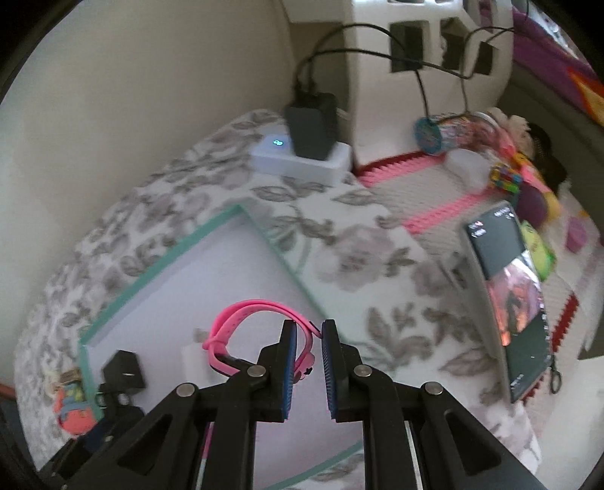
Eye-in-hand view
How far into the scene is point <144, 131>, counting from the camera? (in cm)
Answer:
30.3 centimetres
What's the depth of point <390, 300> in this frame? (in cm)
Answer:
18.3 centimetres
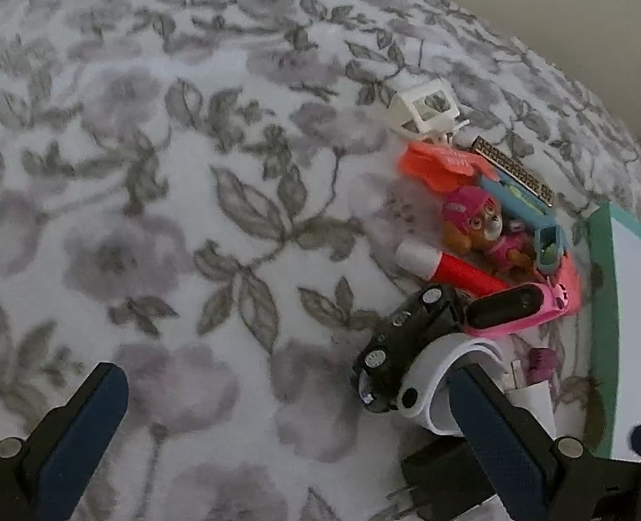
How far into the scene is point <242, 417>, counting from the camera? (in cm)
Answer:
17.1 centimetres
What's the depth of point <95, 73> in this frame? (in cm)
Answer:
23.3 centimetres
